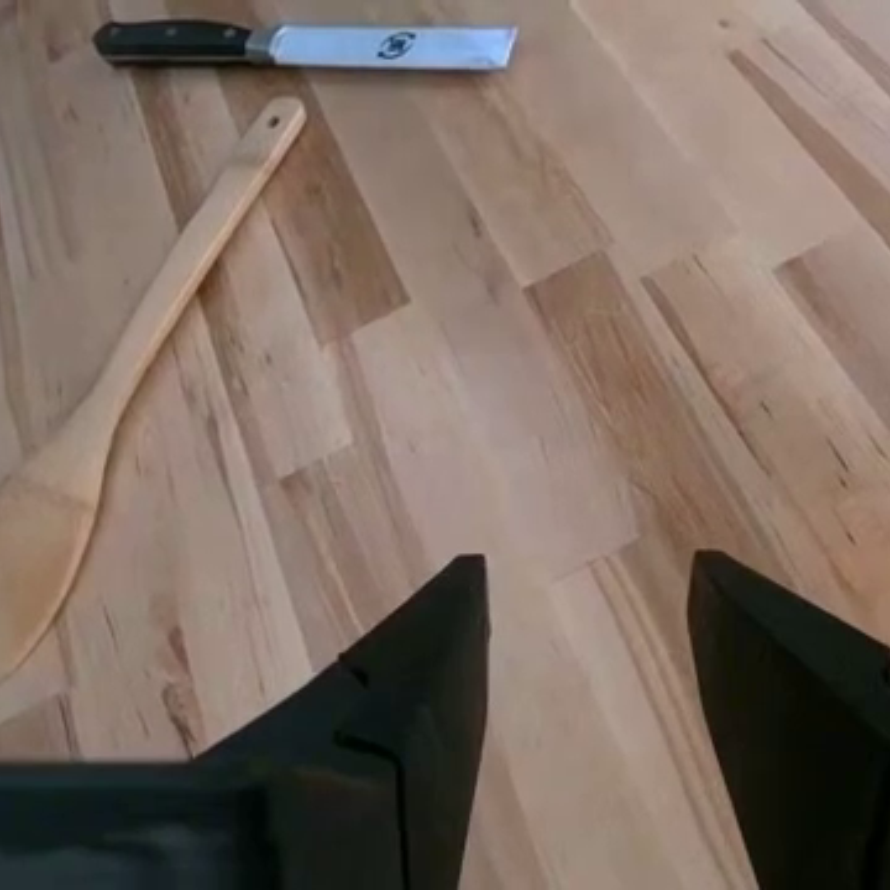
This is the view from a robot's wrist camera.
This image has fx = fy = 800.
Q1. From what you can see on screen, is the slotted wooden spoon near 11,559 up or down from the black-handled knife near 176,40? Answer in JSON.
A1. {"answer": "down"}

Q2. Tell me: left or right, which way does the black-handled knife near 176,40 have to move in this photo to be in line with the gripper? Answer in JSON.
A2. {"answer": "right"}

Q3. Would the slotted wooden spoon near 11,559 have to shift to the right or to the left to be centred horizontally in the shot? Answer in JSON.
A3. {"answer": "right"}

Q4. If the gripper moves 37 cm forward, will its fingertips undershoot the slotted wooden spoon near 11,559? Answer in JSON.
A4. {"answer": false}

